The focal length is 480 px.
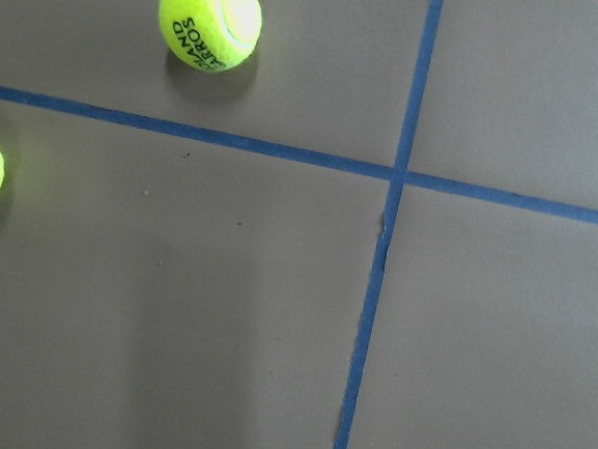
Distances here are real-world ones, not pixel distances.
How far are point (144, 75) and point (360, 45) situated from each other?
0.537 ft

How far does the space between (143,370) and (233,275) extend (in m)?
0.101

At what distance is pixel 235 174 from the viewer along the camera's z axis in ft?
1.185

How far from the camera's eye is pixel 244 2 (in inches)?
11.97

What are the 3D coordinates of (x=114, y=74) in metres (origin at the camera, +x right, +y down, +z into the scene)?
(-0.140, -0.114, 0.361)

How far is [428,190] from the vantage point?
0.360m

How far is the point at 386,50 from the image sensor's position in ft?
1.175

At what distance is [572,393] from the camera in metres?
0.362

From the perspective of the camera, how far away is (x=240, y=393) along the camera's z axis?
36.4 cm

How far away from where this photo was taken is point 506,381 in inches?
14.26

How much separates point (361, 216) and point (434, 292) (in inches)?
3.14

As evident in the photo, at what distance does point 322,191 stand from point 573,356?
22.5 cm

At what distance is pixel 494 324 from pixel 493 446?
93 millimetres

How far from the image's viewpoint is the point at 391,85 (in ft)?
1.177

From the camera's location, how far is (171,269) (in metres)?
0.363

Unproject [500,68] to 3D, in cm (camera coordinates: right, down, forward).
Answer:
(14.9, -11.5, 35.8)

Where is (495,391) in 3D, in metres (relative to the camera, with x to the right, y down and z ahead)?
(0.148, 0.126, 0.362)

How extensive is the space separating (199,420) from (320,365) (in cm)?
10.2
